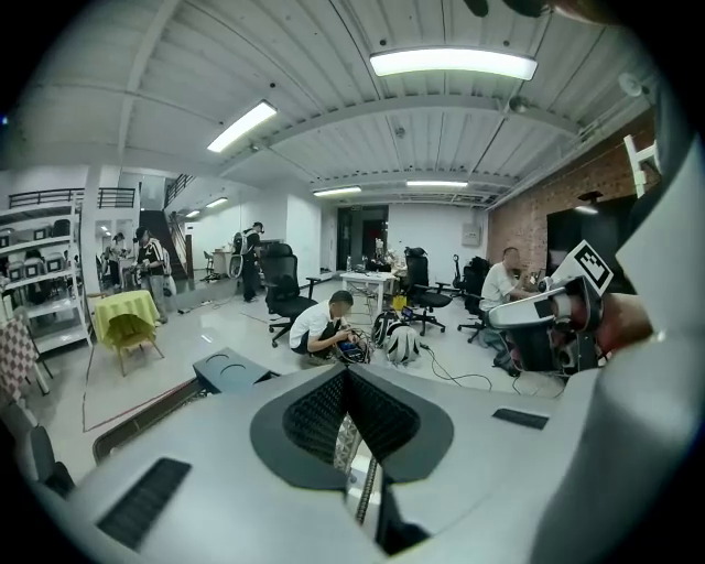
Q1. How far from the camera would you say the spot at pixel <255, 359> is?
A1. 1.48 meters

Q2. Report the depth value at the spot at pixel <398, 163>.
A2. 2.80 meters

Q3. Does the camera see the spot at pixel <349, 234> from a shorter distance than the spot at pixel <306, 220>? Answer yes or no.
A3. No

